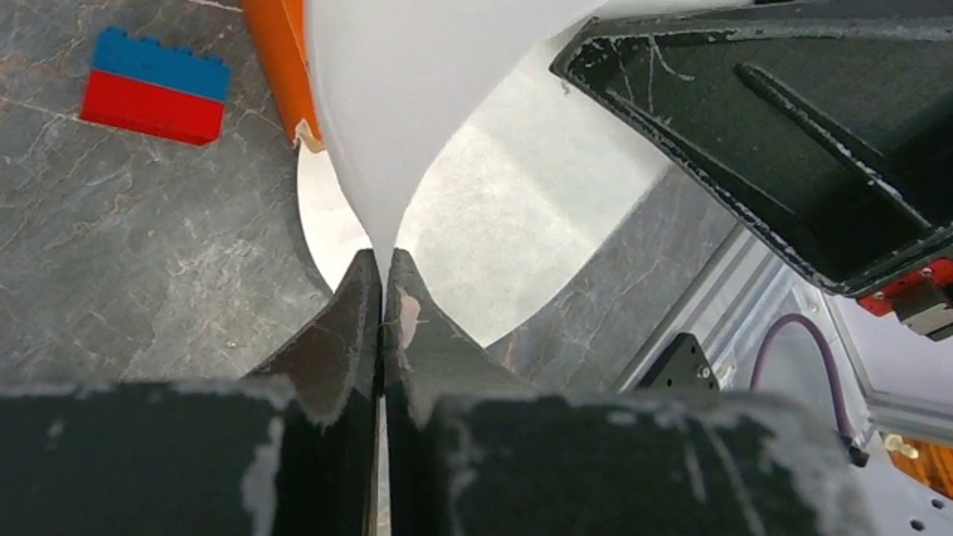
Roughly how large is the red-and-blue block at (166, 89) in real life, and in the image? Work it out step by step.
Actual size ≈ 6.3 cm
Opposite edges: (91, 72), (225, 103)
Size in pixels = sqrt((225 - 91)^2 + (103 - 72)^2) = 138 px
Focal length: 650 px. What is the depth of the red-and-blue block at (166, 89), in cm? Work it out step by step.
Distance from the camera = focal length * actual size / size in pixels = 650 * 6.3 / 138 = 29.7 cm
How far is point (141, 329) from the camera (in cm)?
33.0
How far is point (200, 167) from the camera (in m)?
0.349
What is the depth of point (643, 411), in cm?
3.3
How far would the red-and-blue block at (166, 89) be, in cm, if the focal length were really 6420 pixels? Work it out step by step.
Distance from the camera = focal length * actual size / size in pixels = 6420 * 6.3 / 138 = 293.1 cm
